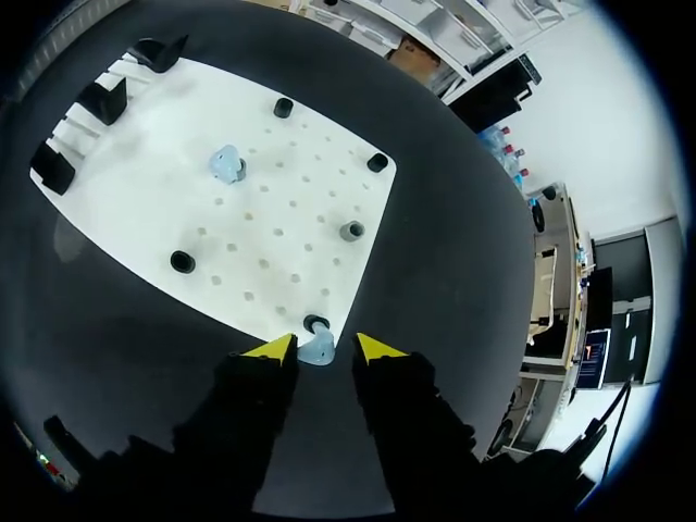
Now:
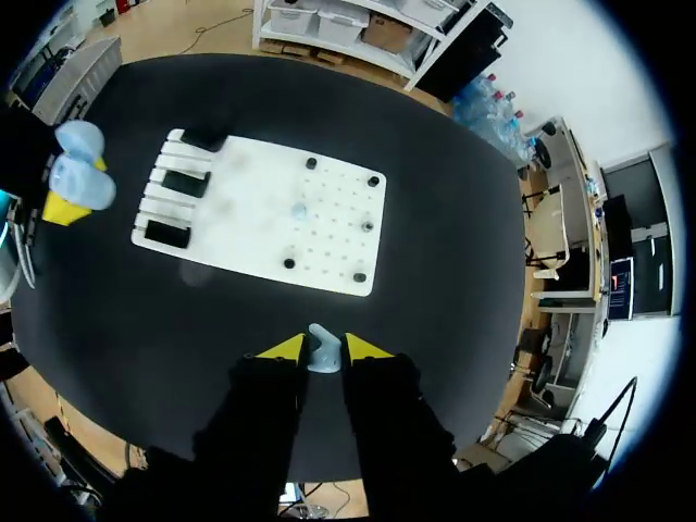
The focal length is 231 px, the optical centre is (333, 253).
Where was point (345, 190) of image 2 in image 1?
[326, 163]
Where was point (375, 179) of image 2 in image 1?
[382, 160]
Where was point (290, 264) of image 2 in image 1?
[185, 265]
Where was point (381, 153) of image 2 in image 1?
[388, 133]
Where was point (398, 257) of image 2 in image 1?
[392, 297]
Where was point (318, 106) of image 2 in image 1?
[320, 59]
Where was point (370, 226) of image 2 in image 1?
[357, 232]
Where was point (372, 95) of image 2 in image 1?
[393, 74]
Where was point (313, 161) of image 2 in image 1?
[287, 104]
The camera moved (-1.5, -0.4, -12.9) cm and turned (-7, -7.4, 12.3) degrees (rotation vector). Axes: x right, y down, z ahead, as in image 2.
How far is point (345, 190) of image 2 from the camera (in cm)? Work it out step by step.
Same point in image 1: (326, 163)
Lens distortion: small
Corrected for the turn = (326, 163) rotated by (7, 7.4, -12.3) degrees = (333, 130)
Disparity in y = 130 - 190 = -60 px
Pixels from centre = 130 - 253 = -123 px
Depth = (focal length · move down - pixels from centre · move ahead) / disparity = (231 · (-0.4) - (-123) · (-12.9)) / (-60) = (-92.4 - 1586.7) / (-60) = -1679.1 / (-60) = 28.0 cm
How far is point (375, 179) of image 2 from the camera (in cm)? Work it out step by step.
Same point in image 1: (382, 160)
Lens distortion: too large to triangulate
Depth ≈ 27.2 cm
